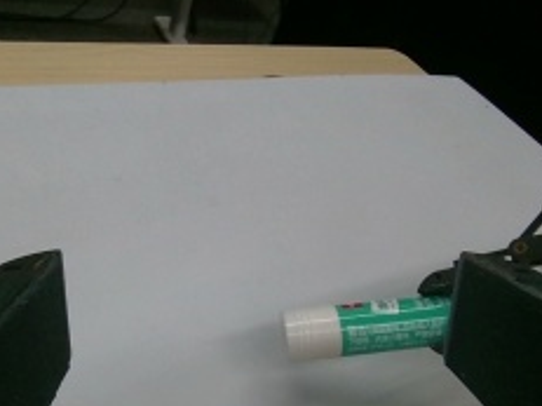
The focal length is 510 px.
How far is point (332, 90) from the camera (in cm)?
50.0
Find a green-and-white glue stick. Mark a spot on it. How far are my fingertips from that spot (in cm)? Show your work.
Where the fingertips would meet: pixel (270, 286), depth ≈ 11.2 cm
Green-and-white glue stick: pixel (367, 327), depth ≈ 23.7 cm
Forward = object depth - fingertip depth = 23.7 - 11.2 = 12.5 cm
Right of the fingertips ≈ 5.6 cm
Down from the fingertips ≈ 2.1 cm
Total distance = sqrt(forward^2 + right^2 + down^2) = sqrt(12.5^2 + 5.6^2 + 2.1^2) = 13.9 cm
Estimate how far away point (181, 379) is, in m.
0.255
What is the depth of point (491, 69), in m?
1.062
